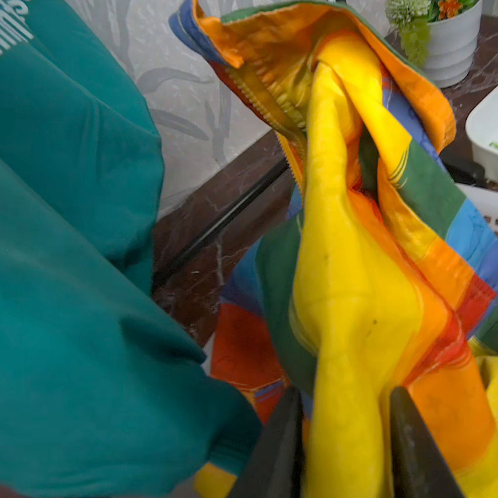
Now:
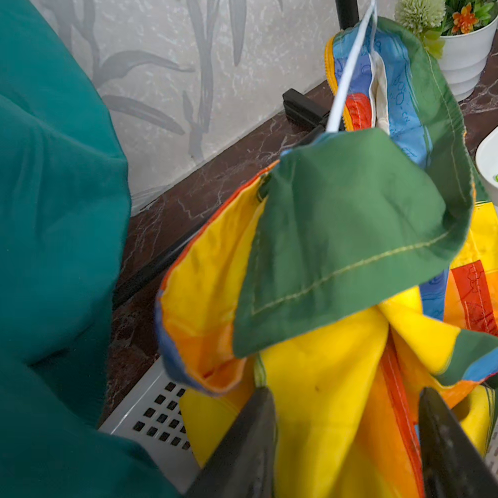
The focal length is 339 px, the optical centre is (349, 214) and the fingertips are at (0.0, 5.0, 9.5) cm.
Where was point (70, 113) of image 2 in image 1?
[116, 100]
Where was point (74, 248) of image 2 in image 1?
[123, 192]
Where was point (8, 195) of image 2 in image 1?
[77, 147]
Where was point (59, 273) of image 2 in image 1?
[113, 208]
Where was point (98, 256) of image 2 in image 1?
[140, 201]
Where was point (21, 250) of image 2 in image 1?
[87, 186]
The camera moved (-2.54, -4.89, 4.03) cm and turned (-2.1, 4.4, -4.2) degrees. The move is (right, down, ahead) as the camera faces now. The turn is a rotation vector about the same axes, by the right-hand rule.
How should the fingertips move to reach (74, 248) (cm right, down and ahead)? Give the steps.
Match in image 1: (123, 192)
Lens distortion: small
Without the rotation = (123, 192) rotated by (2.1, -4.4, 4.2) degrees = (85, 159)
Parallax in y = 159 - 248 = -89 px
Pixels from centre = 159 - 214 = -55 px
Depth = (focal length * move down - pixels from centre * move ahead) / parallax = (339 * (-4.89) - (-55) * 4.03) / (-89) = (-1657.71 - (-221.65)) / (-89) = -1436.06 / (-89) = 16.1 cm
Right of the camera = (x - centre x) * depth / focal length = (74 - 349) * 16.1 / 339 = -13.1 cm
Down from the camera = (y - centre y) * depth / focal length = (248 - 214) * 16.1 / 339 = 1.6 cm
Offset = (right, down, depth) - fingertips = (-13.1, 1.6, 16.1) - (0.0, 5.0, 9.5) = (-13.1, -3.4, 6.6) cm
Would the fingertips close on that exact spot? no
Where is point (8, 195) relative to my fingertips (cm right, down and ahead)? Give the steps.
Match in image 1: (77, 147)
Lens distortion: small
Without the rotation = (77, 147) rotated by (2.1, -4.4, 4.2) degrees = (35, 107)
Parallax in y = 107 - 195 = -88 px
Pixels from centre = 107 - 214 = -107 px
Depth = (focal length * move down - pixels from centre * move ahead) / parallax = (339 * (-4.89) - (-107) * 4.03) / (-88) = (-1657.71 - (-431.21)) / (-88) = -1226.5 / (-88) = 13.9 cm
Right of the camera = (x - centre x) * depth / focal length = (8 - 349) * 13.9 / 339 = -14.0 cm
Down from the camera = (y - centre y) * depth / focal length = (195 - 214) * 13.9 / 339 = -0.8 cm
Offset = (right, down, depth) - fingertips = (-14.0, -0.8, 13.9) - (0.0, 5.0, 9.5) = (-14.0, -5.8, 4.4) cm
Would the fingertips close on that exact spot? no
